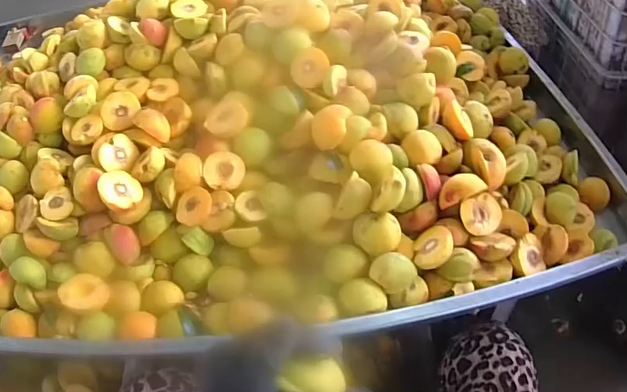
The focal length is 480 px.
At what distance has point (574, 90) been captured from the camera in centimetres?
109.2

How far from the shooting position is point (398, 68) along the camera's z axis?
772 millimetres

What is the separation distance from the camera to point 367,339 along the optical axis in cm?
85.7

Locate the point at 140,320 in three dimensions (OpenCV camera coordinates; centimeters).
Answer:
(-22.9, 17.5, 61.1)

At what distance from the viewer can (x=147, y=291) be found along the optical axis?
2.087 feet

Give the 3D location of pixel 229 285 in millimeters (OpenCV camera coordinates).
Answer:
(-114, 125, 650)

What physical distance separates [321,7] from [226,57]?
0.618 ft

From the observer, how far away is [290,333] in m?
0.545

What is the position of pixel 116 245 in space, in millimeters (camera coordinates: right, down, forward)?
(-280, 79, 653)

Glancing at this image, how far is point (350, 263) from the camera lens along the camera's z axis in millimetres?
616

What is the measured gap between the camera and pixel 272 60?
2.496 feet

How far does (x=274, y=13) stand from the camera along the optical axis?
77.2 centimetres

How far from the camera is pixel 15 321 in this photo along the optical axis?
1.899ft
